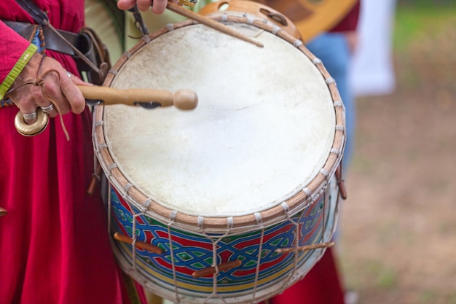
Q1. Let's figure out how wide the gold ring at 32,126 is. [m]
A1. about 0.05 meters

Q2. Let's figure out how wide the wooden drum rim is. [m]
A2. about 0.38 meters

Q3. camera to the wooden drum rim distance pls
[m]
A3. about 1.38 meters

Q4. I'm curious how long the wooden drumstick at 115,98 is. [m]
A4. about 0.27 meters

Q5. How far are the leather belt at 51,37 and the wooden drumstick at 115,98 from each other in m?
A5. about 0.22 meters

